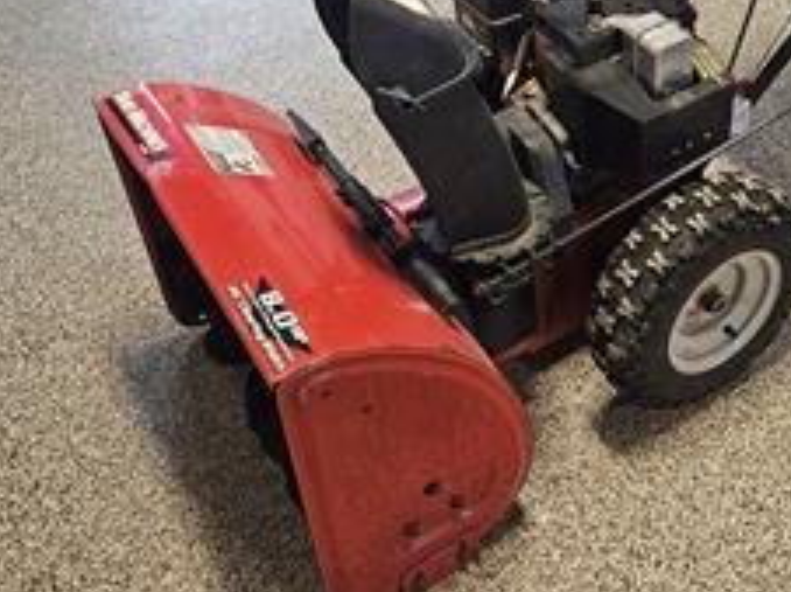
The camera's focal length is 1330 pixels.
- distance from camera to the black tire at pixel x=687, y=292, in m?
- Approximately 1.577 m.
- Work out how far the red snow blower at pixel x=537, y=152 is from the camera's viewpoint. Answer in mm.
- Approximately 1587 mm.
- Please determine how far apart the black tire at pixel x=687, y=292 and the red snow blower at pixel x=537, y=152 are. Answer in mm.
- Approximately 244 mm.
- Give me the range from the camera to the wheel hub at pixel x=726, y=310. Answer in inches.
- Approximately 67.9 in.
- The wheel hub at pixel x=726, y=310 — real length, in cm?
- Approximately 19.6 cm.
